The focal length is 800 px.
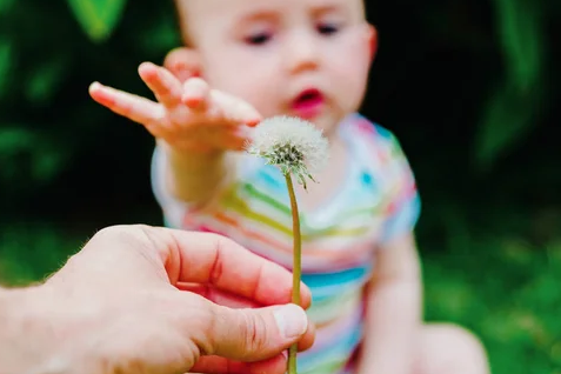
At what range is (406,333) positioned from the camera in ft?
4.38

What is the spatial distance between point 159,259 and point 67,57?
164 centimetres

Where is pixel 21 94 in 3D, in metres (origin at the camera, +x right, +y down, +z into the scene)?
(-0.80, -0.28, 2.50)

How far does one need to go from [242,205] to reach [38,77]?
1.39 m

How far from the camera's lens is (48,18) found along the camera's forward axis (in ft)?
7.74

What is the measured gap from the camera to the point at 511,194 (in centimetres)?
252

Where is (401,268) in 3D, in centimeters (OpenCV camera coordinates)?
(21, 14, 137)

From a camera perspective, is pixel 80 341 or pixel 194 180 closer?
pixel 80 341

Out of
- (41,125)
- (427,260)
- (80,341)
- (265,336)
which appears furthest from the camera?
(41,125)

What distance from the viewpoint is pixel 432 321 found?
1.78 metres

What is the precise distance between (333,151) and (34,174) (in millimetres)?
1429

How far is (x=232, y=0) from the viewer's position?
116cm

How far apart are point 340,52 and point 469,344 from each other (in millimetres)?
535

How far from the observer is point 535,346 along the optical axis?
162 centimetres

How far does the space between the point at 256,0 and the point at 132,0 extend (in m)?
1.33

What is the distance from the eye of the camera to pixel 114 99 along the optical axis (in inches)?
36.7

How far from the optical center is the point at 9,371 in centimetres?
71

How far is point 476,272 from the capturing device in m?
2.04

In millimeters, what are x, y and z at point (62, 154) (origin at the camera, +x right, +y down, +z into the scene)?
(-666, -99, 2476)

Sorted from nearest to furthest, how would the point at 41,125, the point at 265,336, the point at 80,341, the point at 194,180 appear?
the point at 80,341 → the point at 265,336 → the point at 194,180 → the point at 41,125

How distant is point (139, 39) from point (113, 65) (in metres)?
0.14

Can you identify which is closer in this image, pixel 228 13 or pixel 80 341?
pixel 80 341

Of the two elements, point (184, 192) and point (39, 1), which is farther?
point (39, 1)
